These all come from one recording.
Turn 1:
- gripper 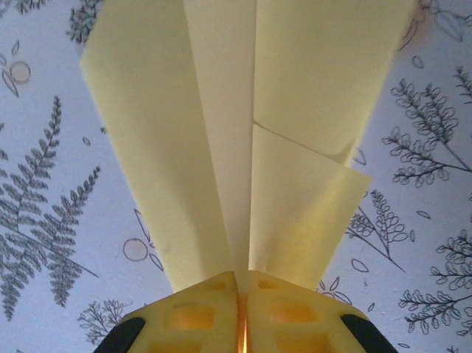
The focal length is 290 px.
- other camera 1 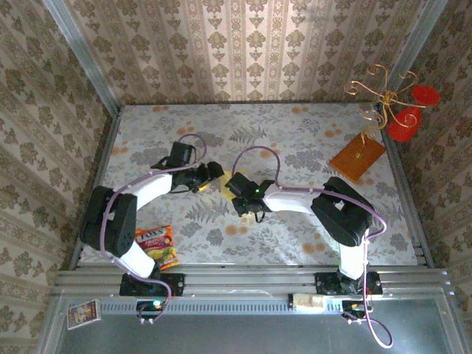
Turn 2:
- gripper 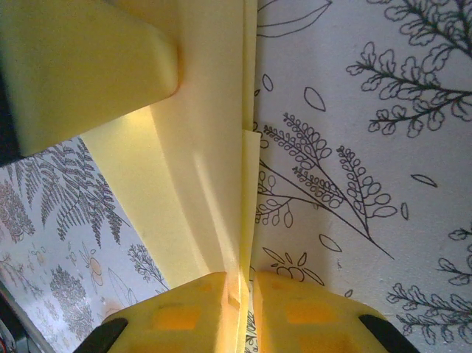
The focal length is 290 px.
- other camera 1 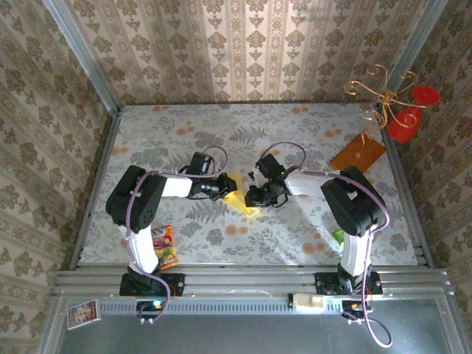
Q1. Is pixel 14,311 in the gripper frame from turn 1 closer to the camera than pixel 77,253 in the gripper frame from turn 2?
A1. Yes.

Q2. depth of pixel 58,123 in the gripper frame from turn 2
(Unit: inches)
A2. 2 in.

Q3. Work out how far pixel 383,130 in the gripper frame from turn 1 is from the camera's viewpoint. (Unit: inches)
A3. 4 in.

